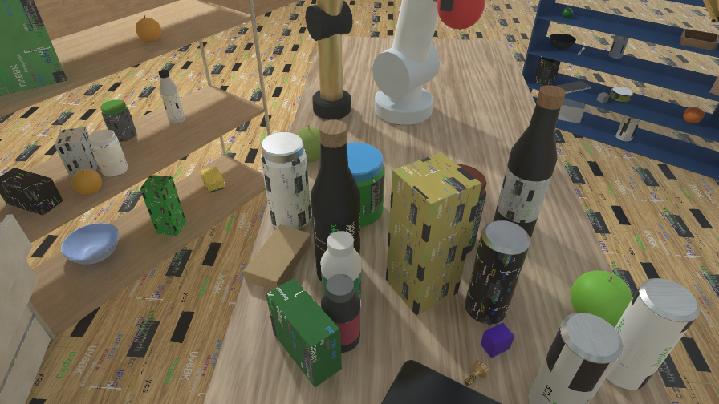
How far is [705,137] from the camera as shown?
182.5 centimetres

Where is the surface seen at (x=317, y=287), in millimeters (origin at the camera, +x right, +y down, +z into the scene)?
(-57, 115, 638)

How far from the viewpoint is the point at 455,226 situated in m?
0.53

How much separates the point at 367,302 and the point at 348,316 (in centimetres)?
10.1

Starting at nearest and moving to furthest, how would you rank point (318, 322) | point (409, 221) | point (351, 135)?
point (318, 322)
point (409, 221)
point (351, 135)

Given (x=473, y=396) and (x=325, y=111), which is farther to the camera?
(x=325, y=111)

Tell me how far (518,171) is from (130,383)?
1.11 m

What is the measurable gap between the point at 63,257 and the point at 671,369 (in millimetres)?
1810

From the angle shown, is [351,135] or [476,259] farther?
[351,135]

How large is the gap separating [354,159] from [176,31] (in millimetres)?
923

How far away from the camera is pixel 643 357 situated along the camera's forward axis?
487 millimetres

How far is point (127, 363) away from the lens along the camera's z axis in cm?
125.8

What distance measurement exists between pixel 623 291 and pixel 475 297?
0.17 metres

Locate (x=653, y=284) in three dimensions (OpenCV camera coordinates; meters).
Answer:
(0.292, 0.082, 0.473)

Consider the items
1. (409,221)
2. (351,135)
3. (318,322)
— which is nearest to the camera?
(318,322)

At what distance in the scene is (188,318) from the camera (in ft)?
4.49

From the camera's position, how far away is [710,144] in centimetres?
207.0

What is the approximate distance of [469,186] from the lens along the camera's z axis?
0.51 meters

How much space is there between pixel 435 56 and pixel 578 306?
0.55 metres

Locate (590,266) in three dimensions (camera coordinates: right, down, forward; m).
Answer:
(0.324, 0.091, 0.669)

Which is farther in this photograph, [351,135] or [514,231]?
[351,135]

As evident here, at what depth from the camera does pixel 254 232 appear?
5.381 feet

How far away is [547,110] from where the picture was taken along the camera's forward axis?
579mm
